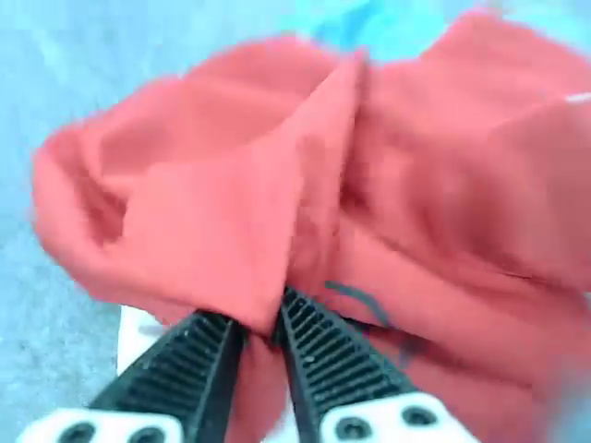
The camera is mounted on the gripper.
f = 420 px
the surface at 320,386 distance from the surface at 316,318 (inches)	0.9
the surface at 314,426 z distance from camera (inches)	2.9
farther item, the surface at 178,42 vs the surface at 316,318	surface at 178,42
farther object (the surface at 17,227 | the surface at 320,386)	surface at 17,227
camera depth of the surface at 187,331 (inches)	4.0
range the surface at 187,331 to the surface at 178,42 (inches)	7.5
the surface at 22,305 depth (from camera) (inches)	9.1
